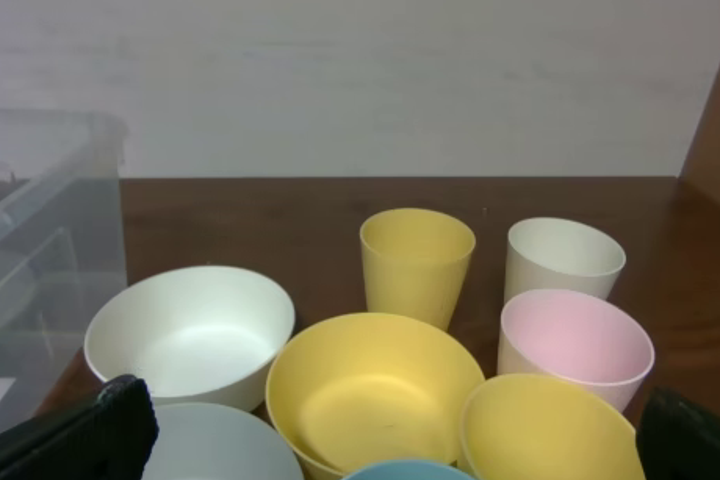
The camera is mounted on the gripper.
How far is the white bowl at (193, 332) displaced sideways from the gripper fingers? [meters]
0.138m left, roughly.
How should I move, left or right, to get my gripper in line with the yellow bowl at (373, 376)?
It's left for the yellow bowl at (373, 376).
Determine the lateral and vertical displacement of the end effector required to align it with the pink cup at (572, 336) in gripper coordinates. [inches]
Move the gripper 4.3in right and 4.3in down.
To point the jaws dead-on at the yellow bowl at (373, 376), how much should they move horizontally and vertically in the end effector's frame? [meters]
Move the gripper 0.011m left and 0.150m down.
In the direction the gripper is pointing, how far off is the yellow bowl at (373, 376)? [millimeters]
About 195mm.
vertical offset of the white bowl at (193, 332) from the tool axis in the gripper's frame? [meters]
It's 0.136m down.
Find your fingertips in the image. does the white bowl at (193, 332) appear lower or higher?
The white bowl at (193, 332) is higher in the image.
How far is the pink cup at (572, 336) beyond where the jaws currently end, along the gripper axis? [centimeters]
The pink cup at (572, 336): 18.4cm.
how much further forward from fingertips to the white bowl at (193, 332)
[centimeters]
Roughly 22.4cm.
